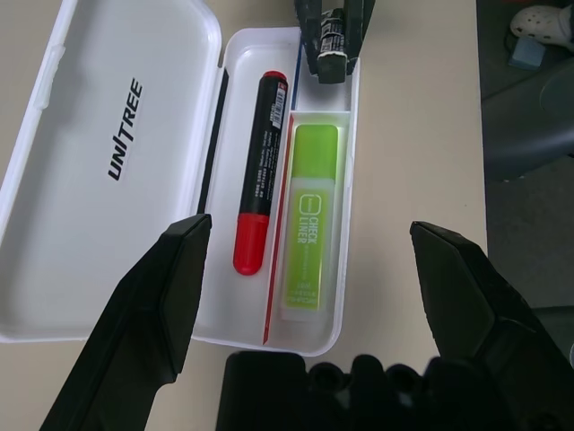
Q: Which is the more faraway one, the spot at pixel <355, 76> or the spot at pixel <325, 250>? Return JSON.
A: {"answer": "spot at pixel <355, 76>"}
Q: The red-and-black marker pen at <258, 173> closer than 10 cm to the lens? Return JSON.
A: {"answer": false}
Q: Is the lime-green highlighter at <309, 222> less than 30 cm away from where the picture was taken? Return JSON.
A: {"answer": true}
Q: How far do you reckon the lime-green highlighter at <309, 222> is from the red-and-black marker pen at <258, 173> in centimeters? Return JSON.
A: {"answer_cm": 4.0}
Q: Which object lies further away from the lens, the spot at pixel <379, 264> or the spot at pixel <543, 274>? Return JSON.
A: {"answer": "spot at pixel <543, 274>"}
